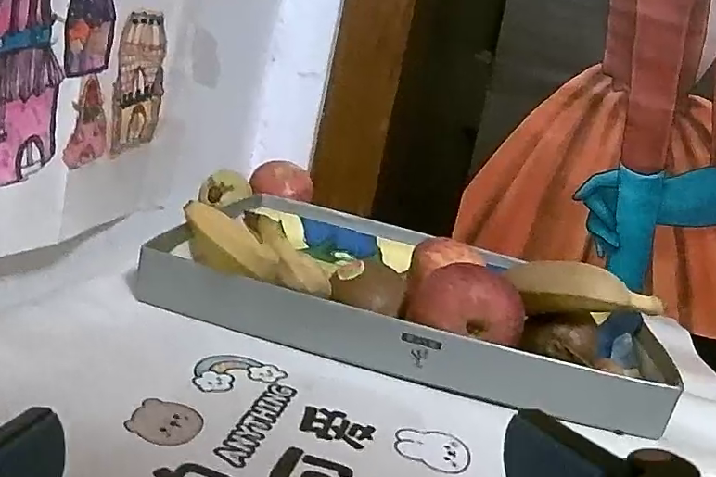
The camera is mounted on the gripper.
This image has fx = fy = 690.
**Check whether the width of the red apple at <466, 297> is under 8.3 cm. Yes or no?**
yes

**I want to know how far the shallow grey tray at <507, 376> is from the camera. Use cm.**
37.7 cm

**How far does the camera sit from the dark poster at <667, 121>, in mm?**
854 mm

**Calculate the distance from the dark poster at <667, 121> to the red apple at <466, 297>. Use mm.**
672 mm

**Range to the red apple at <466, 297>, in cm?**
38.9 cm

